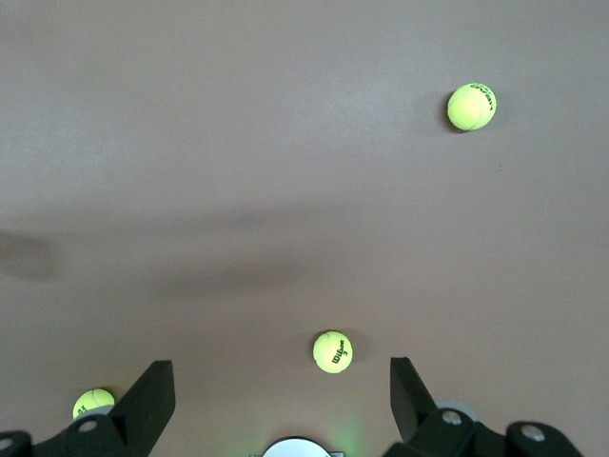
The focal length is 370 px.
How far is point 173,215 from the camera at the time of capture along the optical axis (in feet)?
2.091

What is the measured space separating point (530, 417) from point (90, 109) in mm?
966

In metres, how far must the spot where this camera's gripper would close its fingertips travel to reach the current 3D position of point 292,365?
0.562

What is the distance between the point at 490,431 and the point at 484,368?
66.4 centimetres

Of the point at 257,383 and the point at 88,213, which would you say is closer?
the point at 88,213

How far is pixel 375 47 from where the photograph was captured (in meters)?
0.566

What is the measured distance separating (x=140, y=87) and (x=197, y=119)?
10.5cm

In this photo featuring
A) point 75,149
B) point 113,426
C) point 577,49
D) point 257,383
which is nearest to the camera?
point 113,426

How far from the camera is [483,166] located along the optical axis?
0.598 m

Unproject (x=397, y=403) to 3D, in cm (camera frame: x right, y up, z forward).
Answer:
(3.3, -6.4, 13.5)

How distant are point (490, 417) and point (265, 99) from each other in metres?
0.714

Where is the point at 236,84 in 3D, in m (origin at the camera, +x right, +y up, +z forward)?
(-0.112, 0.233, 0.586)

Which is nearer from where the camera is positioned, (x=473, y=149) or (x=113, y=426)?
(x=113, y=426)

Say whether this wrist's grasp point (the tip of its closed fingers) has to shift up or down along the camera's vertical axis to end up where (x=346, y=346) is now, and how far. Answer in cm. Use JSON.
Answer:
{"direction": "down", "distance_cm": 14.0}

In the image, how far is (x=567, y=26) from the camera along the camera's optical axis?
549 millimetres

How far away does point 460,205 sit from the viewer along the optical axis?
0.614 meters

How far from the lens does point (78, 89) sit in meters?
0.598

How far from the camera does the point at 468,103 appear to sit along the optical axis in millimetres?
526

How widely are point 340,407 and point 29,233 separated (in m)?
0.657

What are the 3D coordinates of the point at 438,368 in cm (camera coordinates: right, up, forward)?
(24.4, -25.8, 68.1)

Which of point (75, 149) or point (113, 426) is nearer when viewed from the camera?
point (113, 426)

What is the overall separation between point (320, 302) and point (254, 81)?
0.389 m

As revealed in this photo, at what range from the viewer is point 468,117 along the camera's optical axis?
0.533 m

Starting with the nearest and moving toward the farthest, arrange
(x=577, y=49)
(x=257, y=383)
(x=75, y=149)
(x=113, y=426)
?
(x=113, y=426), (x=577, y=49), (x=75, y=149), (x=257, y=383)

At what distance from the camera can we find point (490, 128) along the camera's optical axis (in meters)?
0.585

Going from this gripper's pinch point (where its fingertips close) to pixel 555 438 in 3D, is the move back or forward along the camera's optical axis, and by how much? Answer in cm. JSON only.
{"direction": "back", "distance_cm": 7.2}

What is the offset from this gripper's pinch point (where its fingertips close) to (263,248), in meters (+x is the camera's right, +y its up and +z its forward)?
(-0.065, 0.028, 0.480)
